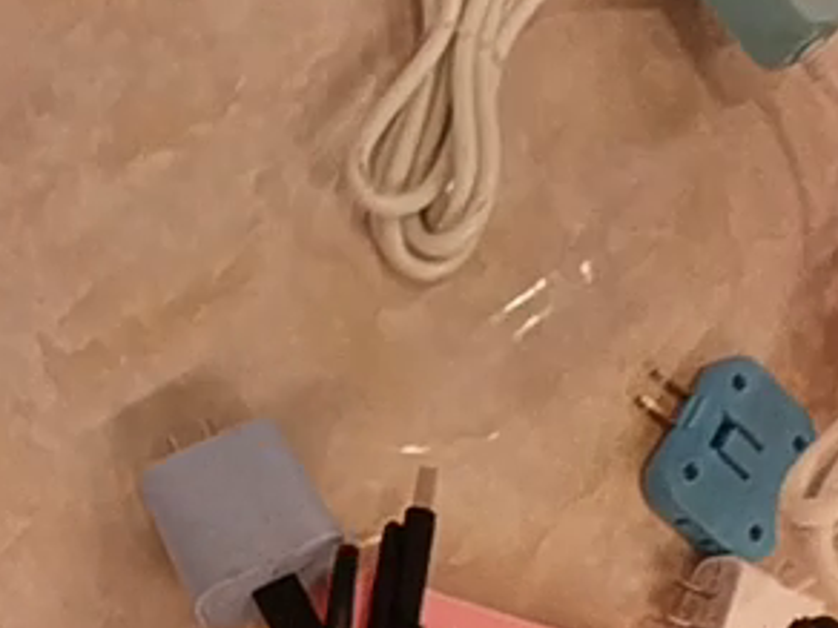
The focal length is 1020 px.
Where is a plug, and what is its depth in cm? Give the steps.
Location: (245, 520)
Edge pixels: (169, 558), (311, 488)
Size in pixels = sqrt((311 - 169)**2 + (558 - 488)**2) = 158 px
True size ~ 4.1 cm
Depth = focal length * true size / size in pixels = 1020 * 4.1 / 158 = 26.5 cm
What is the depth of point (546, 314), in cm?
33.8
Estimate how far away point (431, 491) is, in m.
0.303
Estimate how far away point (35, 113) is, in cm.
30.1
